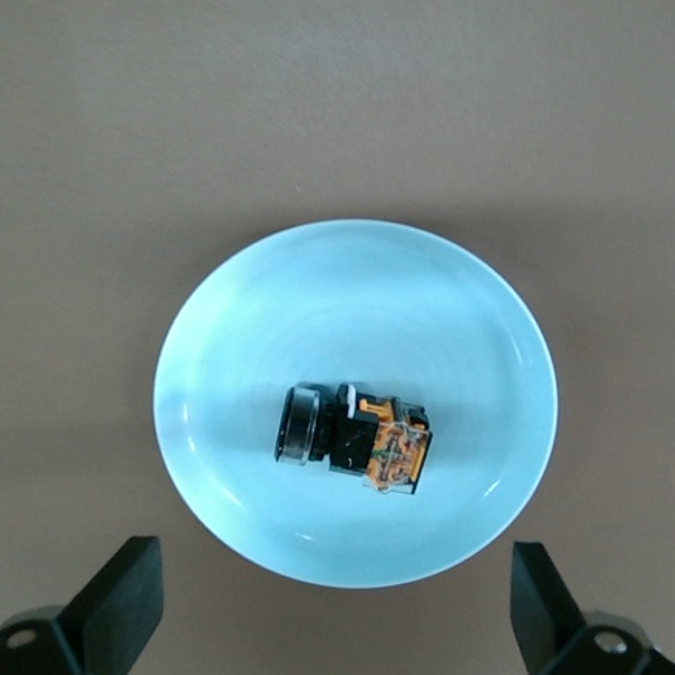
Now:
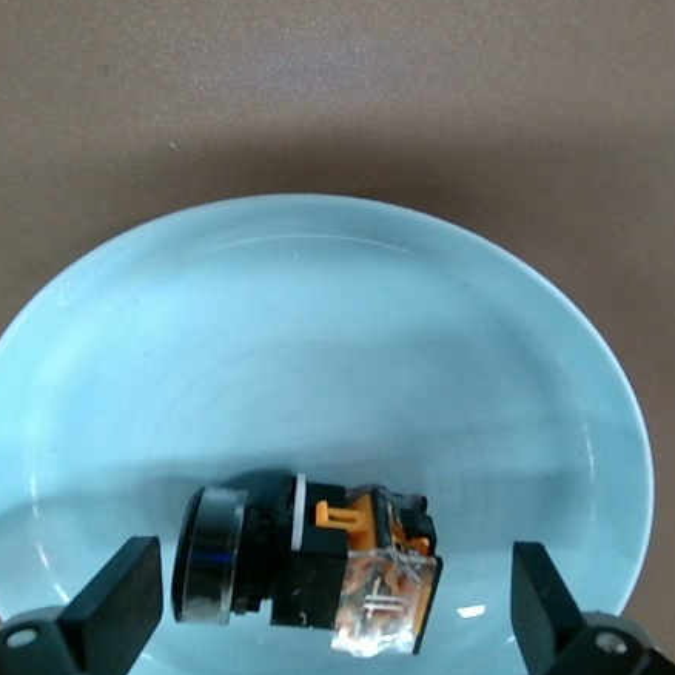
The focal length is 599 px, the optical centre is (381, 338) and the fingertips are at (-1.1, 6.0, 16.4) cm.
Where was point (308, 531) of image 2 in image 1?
[357, 411]
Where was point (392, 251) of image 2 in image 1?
[414, 255]
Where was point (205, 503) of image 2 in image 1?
[296, 396]
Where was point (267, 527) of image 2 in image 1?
[332, 410]
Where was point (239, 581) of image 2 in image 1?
[315, 438]
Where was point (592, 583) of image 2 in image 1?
[520, 467]
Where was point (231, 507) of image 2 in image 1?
[311, 399]
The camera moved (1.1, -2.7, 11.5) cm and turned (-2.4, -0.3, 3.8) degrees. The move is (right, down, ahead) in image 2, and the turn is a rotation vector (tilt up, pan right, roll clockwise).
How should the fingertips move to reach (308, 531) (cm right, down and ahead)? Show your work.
In image 1: (357, 411)
Lens distortion: small
With the camera's turn undone = (357, 411) rotated by (2.4, 0.3, -3.8) degrees = (364, 387)
Parallax in y = 387 - 531 = -144 px
Pixels from centre = 387 - 338 = 49 px
Depth = (focal length * move down - pixels from centre * move ahead) / parallax = (599 * (-2.7) - 49 * 11.5) / (-144) = (-1617.3 - 563.5) / (-144) = -2180.8 / (-144) = 15.1 cm
Right of the camera = (x - centre x) * depth / focal length = (308 - 381) * 15.1 / 599 = -1.8 cm
Down from the camera = (y - centre y) * depth / focal length = (531 - 338) * 15.1 / 599 = 4.9 cm
From the fingertips = (right, down, depth) - fingertips = (-1.8, 4.9, 15.1) - (-1.1, 6.0, 16.4) = (-0.7, -1.1, -1.3) cm
Between the fingers? maybe
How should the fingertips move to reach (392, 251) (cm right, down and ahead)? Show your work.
In image 1: (414, 255)
Lens distortion: small
With the camera's turn undone = (414, 255) rotated by (2.4, 0.3, -3.8) degrees = (411, 227)
Parallax in y = 227 - 251 = -24 px
Pixels from centre = 227 - 338 = -111 px
Depth = (focal length * move down - pixels from centre * move ahead) / parallax = (599 * (-2.7) - (-111) * 11.5) / (-24) = (-1617.3 - (-1276.5)) / (-24) = -340.8 / (-24) = 14.2 cm
Right of the camera = (x - centre x) * depth / focal length = (392 - 381) * 14.2 / 599 = 0.3 cm
Down from the camera = (y - centre y) * depth / focal length = (251 - 338) * 14.2 / 599 = -2.1 cm
From the fingertips = (right, down, depth) - fingertips = (0.3, -2.1, 14.2) - (-1.1, 6.0, 16.4) = (1.4, -8.1, -2.2) cm
Between the fingers? no
